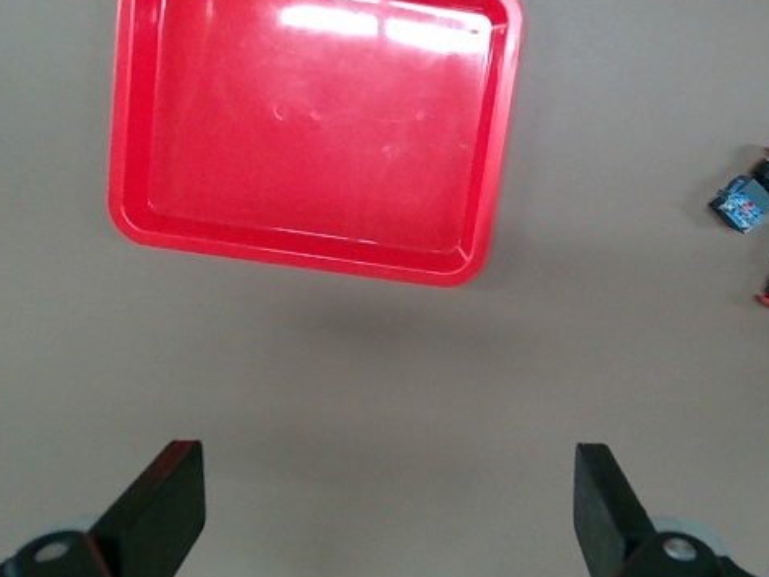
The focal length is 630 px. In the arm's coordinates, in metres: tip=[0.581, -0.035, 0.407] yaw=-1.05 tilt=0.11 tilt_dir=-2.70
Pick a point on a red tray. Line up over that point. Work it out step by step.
Red tray: at (316, 98)
Spot straight below the gripper: (423, 196)
Gap right in the picture ≈ -0.092 m
Gap up in the picture ≈ 0.091 m
Picture right, in the arm's axes = (cos(yaw), sin(yaw)) = (cos(-1.05), sin(-1.05)) = (0.498, -0.867)
Picture up, in the arm's axes = (-sin(yaw), cos(yaw)) = (0.867, 0.498)
Move = gap right × picture right + gap up × picture up = -0.092 × (0.498, -0.867) + 0.091 × (0.867, 0.498) = (0.033, 0.125) m
Target = tip + move = (0.581, -0.035) + (0.033, 0.125) = (0.614, 0.090) m
Distance to move = √(0.033² + 0.125²) = 0.129 m
Lined up already (within 0.02 m)? 0.129 ≥ 0.02, so no
